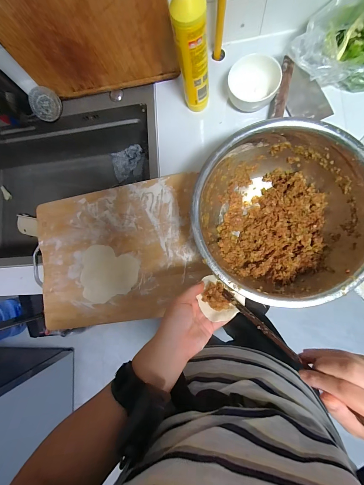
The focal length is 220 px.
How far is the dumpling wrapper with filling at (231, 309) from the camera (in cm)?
34.5
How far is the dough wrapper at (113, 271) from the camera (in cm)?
47.5
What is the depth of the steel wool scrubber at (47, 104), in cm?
52.6
